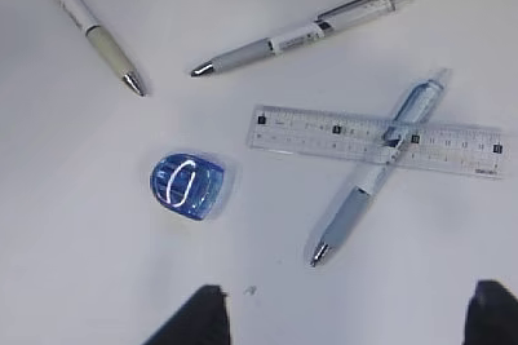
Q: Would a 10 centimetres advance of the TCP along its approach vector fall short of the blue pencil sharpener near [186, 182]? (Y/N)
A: Y
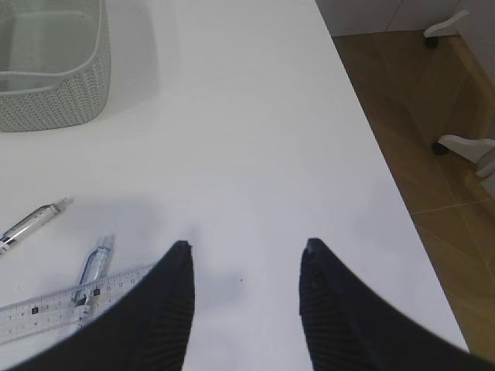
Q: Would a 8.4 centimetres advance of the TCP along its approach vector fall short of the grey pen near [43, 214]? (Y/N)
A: Y
